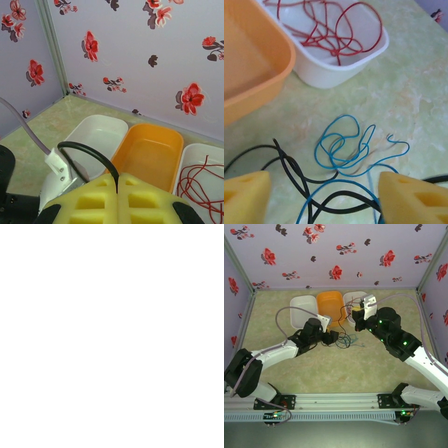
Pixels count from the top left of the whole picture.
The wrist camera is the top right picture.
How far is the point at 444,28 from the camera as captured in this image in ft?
1.936

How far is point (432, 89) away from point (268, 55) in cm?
31.7

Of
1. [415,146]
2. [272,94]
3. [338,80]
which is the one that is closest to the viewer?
[272,94]

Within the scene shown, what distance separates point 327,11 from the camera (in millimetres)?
350

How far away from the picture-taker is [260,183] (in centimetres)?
7.9

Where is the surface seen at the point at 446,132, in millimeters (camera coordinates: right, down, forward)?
(193, 37, 335)

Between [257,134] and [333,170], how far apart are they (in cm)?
10.4

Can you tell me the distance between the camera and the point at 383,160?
26.4 centimetres

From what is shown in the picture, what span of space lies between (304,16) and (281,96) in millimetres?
188

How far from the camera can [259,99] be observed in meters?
0.196

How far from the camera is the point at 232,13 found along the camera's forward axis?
266mm

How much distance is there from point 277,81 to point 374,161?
167 millimetres

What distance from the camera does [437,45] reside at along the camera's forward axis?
47.6 cm

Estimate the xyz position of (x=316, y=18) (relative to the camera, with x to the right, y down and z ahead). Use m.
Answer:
(-0.039, -0.182, 0.352)

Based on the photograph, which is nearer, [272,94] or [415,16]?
[272,94]

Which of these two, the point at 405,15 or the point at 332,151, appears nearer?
the point at 332,151

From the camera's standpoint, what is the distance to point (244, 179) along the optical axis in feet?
0.253
